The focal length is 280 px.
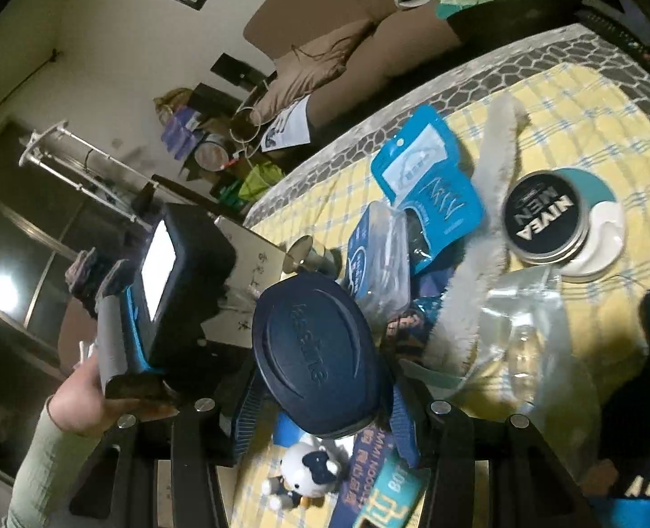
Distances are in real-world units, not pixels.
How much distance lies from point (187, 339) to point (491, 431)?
143 millimetres

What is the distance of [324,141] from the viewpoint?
0.947 metres

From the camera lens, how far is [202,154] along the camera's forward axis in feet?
5.052

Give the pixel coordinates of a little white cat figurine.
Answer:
(306,472)

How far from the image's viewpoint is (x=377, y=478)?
0.133 meters

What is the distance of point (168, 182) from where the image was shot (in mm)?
1227

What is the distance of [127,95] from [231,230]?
2194 millimetres

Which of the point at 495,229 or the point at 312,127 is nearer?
the point at 495,229

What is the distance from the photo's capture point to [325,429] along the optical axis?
0.085m

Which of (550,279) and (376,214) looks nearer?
(550,279)

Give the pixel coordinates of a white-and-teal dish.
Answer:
(607,232)

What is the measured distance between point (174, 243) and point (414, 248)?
158 millimetres

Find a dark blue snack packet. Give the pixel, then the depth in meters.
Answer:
(343,513), 0.132 meters

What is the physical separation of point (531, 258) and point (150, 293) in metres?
0.206

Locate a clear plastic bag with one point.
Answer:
[526,326]

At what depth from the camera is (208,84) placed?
145.2 centimetres

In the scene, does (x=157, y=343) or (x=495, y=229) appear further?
(x=495, y=229)

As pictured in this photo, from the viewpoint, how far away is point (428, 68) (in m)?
0.618

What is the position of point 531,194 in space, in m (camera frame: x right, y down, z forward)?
(0.118, -0.042, 0.123)

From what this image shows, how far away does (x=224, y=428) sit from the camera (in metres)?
0.068

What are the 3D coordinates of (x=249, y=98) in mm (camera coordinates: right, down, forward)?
(-348, -779, 1096)

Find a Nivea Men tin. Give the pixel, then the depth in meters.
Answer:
(544,218), 0.112 meters
